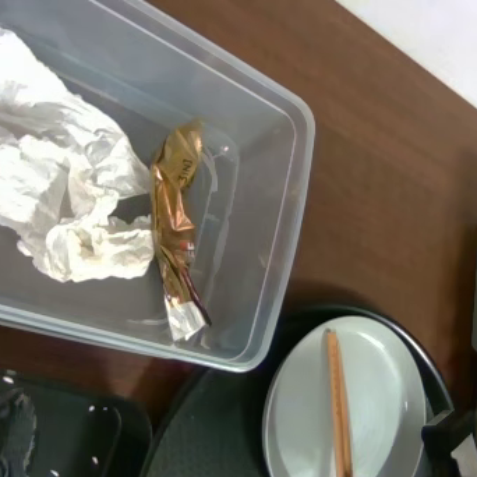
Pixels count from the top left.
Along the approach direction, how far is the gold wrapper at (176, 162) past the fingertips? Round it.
about 25 cm
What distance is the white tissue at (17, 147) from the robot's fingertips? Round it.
about 24 cm
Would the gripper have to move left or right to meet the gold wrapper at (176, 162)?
left
